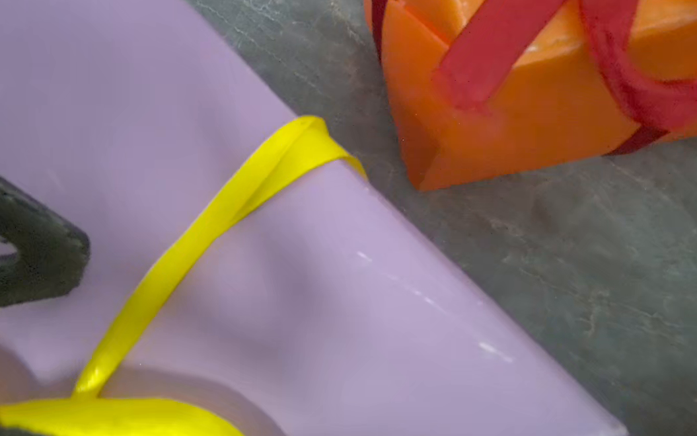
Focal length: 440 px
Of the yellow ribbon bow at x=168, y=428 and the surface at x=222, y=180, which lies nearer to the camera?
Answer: the yellow ribbon bow at x=168, y=428
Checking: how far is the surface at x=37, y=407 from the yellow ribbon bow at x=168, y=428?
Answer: ~3 cm
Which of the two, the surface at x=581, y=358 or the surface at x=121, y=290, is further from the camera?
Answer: the surface at x=581, y=358
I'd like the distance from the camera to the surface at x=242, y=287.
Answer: ~11 cm
